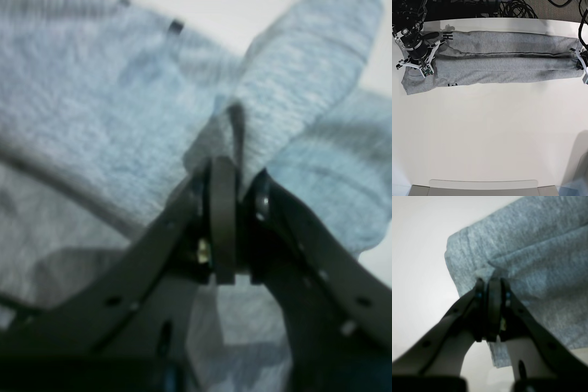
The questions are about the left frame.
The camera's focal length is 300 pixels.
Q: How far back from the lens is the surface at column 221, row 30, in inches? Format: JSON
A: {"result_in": 7.2}
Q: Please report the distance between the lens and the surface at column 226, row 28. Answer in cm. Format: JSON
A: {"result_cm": 18.3}
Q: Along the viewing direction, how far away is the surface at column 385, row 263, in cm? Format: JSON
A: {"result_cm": 20.4}
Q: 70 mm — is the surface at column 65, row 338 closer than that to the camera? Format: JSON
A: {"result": true}
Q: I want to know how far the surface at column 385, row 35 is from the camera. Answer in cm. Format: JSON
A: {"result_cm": 19.9}
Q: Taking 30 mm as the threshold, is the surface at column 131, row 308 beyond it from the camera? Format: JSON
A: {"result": true}
